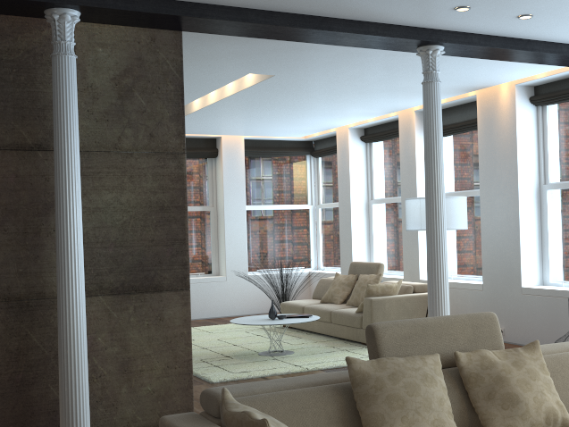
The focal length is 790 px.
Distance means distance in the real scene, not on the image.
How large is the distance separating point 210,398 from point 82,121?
2712 millimetres

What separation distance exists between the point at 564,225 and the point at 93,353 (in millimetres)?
5568

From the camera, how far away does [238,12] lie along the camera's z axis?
5637 mm

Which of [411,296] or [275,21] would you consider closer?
[275,21]

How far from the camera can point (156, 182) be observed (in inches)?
228

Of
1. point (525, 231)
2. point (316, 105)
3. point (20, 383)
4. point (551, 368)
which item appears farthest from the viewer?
point (316, 105)

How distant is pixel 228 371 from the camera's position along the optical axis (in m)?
7.97

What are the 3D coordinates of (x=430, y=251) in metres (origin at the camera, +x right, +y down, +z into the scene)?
(1.21, 0.31, 6.48)

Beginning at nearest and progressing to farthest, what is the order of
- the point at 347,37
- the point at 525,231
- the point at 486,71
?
the point at 347,37, the point at 486,71, the point at 525,231

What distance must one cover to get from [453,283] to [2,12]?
663 cm

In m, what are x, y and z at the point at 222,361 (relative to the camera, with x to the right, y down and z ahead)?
(-0.66, 1.59, 8.56)

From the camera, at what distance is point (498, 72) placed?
8.23 meters

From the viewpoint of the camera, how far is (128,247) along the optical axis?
5685 mm

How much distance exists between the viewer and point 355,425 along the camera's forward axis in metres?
3.55

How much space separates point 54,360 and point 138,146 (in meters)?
1.59

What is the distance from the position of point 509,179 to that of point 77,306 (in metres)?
5.64

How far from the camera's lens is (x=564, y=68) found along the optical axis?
326 inches

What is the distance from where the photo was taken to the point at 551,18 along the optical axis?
19.9ft

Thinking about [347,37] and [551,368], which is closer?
[551,368]

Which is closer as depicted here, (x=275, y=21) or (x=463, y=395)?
(x=463, y=395)

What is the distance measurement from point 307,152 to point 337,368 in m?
6.72

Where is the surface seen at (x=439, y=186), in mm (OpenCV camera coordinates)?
(1282, -225, 6476)

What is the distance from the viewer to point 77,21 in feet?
17.6
